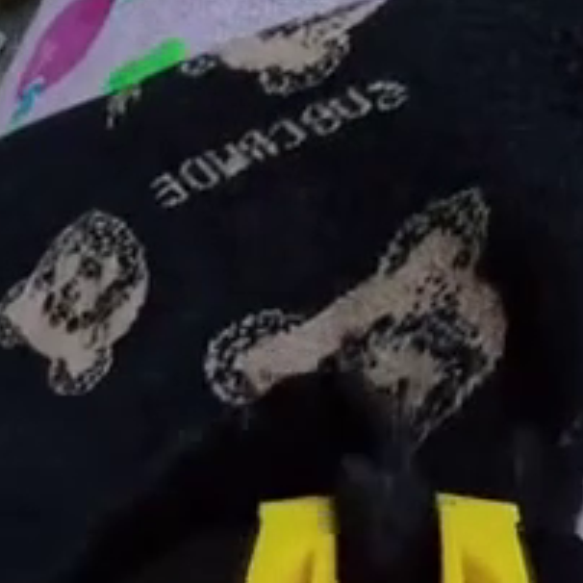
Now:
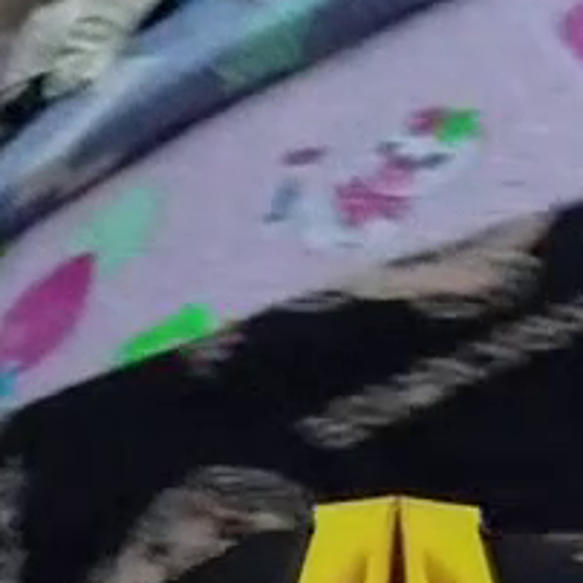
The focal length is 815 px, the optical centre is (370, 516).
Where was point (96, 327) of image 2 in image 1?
[103, 52]
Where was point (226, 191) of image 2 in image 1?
out of view
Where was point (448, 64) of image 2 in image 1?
out of view
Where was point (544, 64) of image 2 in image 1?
out of view
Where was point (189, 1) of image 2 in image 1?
out of view
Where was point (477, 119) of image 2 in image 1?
out of view
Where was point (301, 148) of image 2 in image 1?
out of view
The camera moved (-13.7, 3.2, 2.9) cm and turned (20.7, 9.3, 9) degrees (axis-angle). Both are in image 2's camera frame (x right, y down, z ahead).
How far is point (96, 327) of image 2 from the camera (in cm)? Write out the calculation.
Same point in image 1: (103, 52)
Lens distortion: too large to triangulate
Estimated depth ≈ 55.4 cm
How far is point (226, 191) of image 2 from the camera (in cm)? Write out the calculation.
Same point in image 1: out of view, so can't triangulate
Estimated depth ≈ 57.1 cm
